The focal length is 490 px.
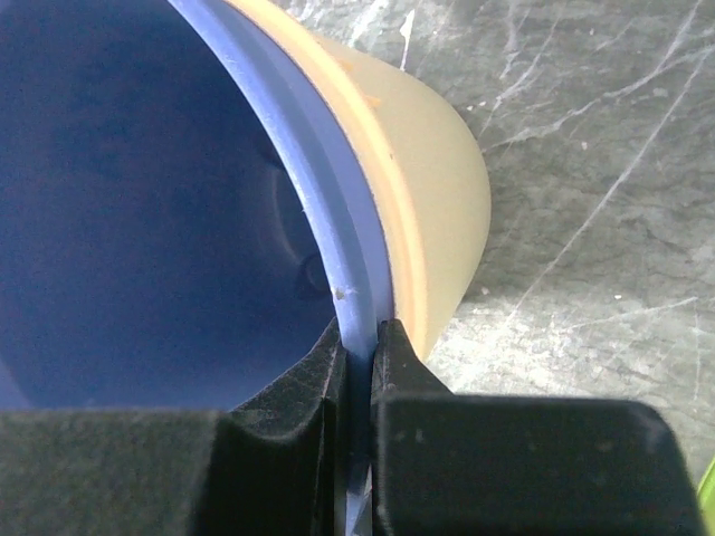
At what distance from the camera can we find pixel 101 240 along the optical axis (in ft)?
0.899

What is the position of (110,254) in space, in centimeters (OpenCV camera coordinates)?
(-13.7, -0.8, 27.7)

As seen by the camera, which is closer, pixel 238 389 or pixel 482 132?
pixel 238 389

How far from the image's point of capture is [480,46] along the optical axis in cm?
36.4

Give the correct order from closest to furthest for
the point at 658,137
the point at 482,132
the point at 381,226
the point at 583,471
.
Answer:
the point at 583,471 → the point at 381,226 → the point at 658,137 → the point at 482,132

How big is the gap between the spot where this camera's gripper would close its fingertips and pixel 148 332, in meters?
0.178

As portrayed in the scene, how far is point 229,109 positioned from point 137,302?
4.72 inches

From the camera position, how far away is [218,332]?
289 millimetres

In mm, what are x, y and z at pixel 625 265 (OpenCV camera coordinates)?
(184, -2, 321)

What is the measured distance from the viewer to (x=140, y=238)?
0.284 metres

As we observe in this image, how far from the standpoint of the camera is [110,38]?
22.0cm

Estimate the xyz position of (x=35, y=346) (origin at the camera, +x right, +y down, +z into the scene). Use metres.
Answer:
(-0.163, 0.040, 0.254)

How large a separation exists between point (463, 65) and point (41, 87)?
0.923 ft

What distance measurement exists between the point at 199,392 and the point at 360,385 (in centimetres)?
20.5

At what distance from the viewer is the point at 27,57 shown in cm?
21.4

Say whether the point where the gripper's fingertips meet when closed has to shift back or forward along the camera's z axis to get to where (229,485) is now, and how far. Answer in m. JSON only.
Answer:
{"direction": "back", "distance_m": 0.115}

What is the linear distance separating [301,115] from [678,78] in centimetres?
29.6

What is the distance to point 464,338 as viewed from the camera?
40.2cm

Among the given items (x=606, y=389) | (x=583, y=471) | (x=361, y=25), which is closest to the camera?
(x=583, y=471)

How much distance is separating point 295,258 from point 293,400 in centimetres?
24.3

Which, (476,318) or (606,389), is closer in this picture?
(606,389)

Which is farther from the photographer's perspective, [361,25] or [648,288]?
[361,25]

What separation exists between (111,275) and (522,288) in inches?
10.98

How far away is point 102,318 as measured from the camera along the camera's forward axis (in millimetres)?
272

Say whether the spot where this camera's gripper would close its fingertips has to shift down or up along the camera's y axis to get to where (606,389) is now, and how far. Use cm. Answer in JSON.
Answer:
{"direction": "down", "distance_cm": 6.9}

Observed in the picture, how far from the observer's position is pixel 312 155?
0.346ft

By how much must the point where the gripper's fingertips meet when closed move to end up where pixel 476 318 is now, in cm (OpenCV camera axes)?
(9.4, 2.4, 24.3)
